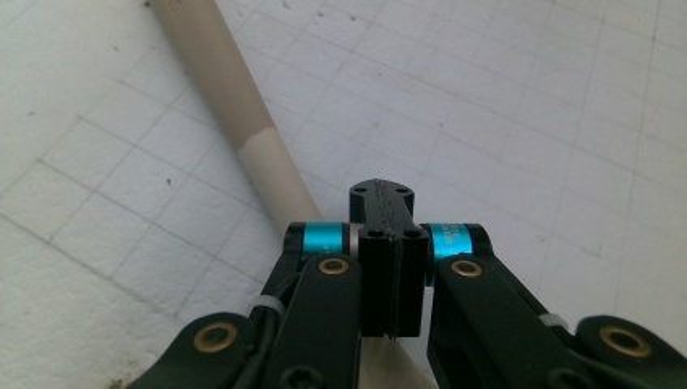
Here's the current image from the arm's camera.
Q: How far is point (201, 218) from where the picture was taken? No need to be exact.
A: Close to 11 cm.
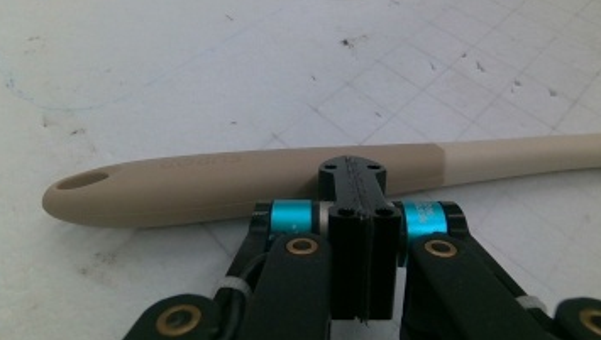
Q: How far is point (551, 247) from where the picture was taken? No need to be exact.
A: Close to 11 cm.
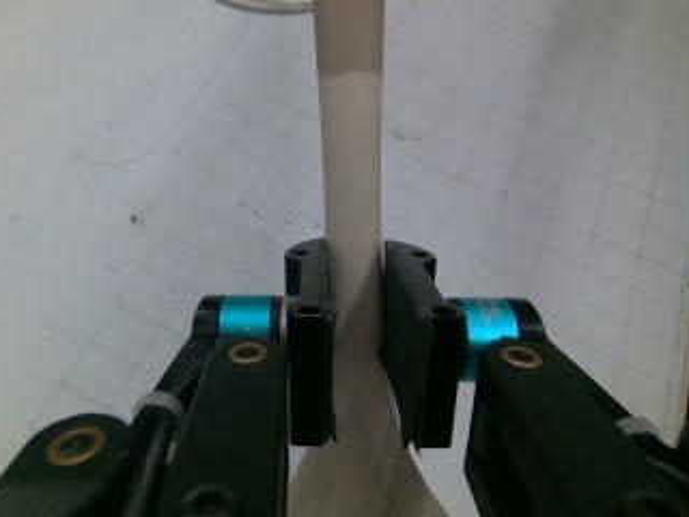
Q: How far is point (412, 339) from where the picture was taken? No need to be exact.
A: Close to 8 cm.
